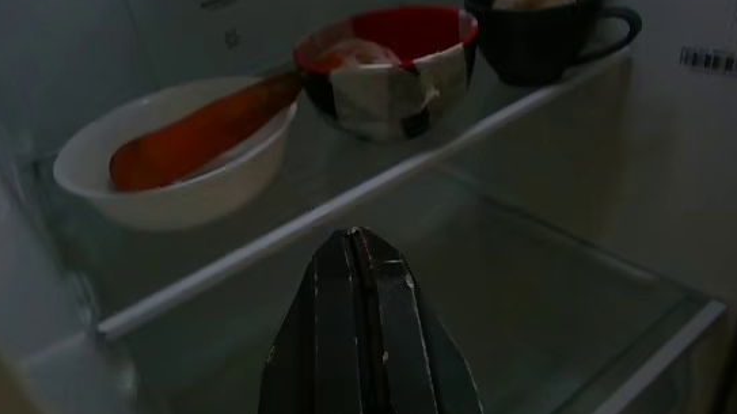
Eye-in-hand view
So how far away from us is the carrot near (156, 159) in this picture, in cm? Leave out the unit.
35.6
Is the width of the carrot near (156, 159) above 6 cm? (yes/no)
No
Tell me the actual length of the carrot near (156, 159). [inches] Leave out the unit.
5.3
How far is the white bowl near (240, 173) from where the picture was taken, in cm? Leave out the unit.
31.1
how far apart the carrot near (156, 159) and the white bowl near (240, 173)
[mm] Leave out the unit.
77
